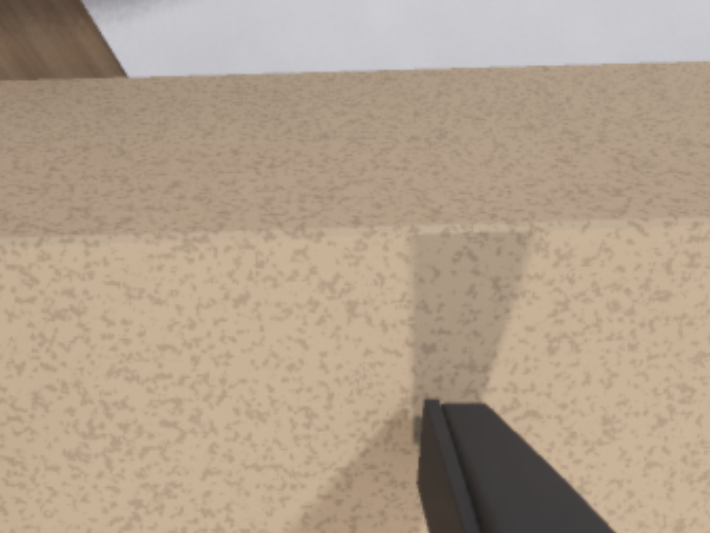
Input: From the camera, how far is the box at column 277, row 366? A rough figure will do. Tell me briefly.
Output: Around 112 mm.
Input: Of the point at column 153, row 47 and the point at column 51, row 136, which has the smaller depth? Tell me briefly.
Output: Pretty sure it's the point at column 51, row 136.
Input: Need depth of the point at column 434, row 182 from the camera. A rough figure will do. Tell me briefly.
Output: The point at column 434, row 182 sits about 122 mm away.
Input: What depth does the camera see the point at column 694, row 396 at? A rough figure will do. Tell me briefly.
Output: I'd estimate 121 mm.
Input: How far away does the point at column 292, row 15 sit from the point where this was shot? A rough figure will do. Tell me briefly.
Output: Close to 182 mm.
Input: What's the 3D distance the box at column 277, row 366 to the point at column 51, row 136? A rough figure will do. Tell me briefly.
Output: roughly 59 mm
